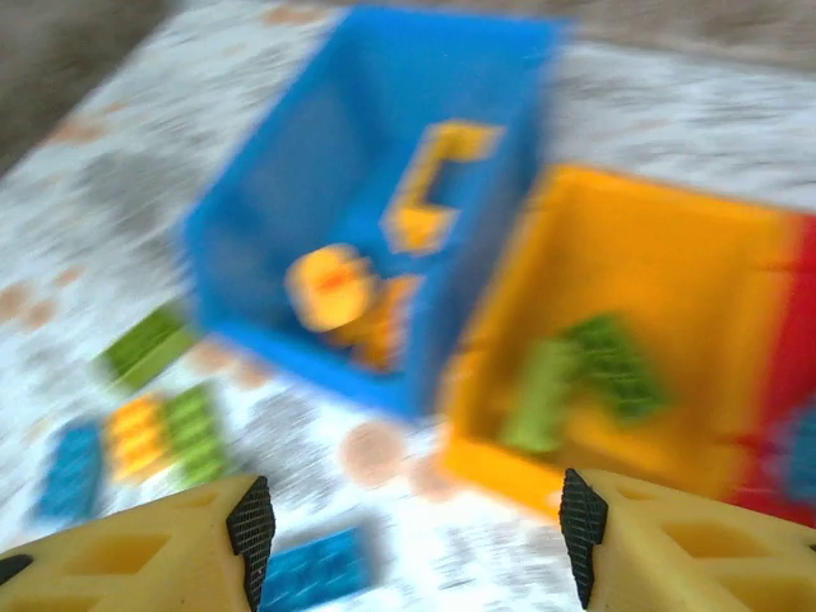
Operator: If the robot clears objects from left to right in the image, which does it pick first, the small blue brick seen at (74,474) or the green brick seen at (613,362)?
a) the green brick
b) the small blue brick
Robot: b
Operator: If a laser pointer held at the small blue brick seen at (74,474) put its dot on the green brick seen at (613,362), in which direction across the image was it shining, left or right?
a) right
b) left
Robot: a
